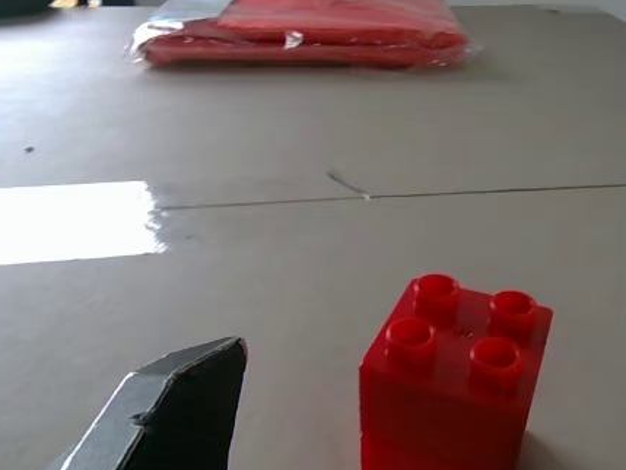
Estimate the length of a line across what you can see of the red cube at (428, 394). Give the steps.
True span ≈ 3.1 cm
Opposite edges: (360, 379), (528, 417)
Apparent span = √((528 - 360)² + (417 - 379)²) = 172 px
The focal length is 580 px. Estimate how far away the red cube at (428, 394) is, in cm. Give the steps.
Depth = focal length × true span / apparent span = 580 × 3.1 / 172 = 10.5 cm
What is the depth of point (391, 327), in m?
0.108
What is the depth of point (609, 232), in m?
0.214
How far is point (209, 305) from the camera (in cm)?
17.7
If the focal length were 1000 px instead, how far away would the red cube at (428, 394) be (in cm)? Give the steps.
Depth = focal length × true span / apparent span = 1000 × 3.1 / 172 = 18.0 cm
